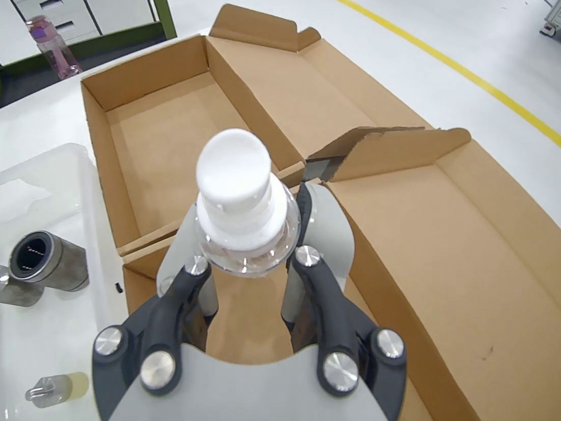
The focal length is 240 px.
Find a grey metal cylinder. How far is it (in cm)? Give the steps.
Location: (52, 262)
Edge pixels: (45, 285), (56, 235)
Apparent span = sqrt((56 - 45)**2 + (285 - 235)**2) = 51 px
Physical span ~ 5.2 cm
Depth = focal length * physical span / apparent span = 240 * 5.2 / 51 = 24.5 cm
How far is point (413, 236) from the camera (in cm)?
23.3
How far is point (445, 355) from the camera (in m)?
0.171
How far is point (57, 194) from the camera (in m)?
0.297
